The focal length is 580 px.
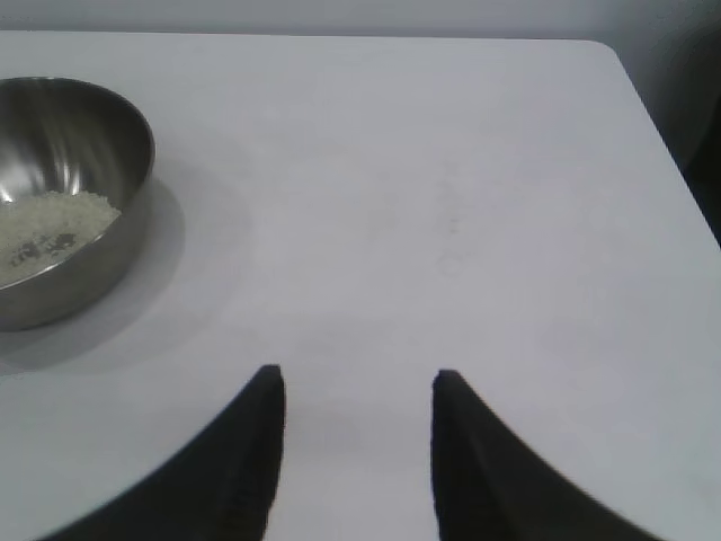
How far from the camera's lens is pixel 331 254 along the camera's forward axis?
0.281 metres

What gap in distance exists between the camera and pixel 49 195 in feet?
0.947

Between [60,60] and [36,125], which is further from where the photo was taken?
[60,60]

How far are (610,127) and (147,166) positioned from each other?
257 mm

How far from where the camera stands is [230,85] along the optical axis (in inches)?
14.85

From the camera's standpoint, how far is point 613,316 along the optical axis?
25.5cm

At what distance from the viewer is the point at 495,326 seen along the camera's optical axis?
0.252 metres

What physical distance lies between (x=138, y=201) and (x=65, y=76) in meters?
0.214

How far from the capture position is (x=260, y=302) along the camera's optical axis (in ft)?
0.864

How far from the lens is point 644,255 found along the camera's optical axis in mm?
277

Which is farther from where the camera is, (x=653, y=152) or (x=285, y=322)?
(x=653, y=152)

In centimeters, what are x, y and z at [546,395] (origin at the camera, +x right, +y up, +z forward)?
(7.3, -5.4, 23.1)

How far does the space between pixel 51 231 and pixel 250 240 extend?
9.4 cm

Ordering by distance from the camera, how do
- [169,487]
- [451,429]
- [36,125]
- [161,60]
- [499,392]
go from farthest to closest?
[161,60]
[36,125]
[499,392]
[451,429]
[169,487]

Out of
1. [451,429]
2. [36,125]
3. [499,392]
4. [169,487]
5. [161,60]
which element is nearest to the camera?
[169,487]

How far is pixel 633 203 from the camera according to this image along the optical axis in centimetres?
30.0

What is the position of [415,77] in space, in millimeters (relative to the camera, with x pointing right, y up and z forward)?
(33, 118, 379)

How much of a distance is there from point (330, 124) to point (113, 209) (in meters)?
0.133

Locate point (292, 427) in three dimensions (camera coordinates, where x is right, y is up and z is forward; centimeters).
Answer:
(-2.8, -6.6, 22.4)

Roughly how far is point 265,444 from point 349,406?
0.450 feet

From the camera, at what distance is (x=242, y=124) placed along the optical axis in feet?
1.146

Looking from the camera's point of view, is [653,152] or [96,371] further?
[653,152]

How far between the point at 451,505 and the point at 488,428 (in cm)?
1.7
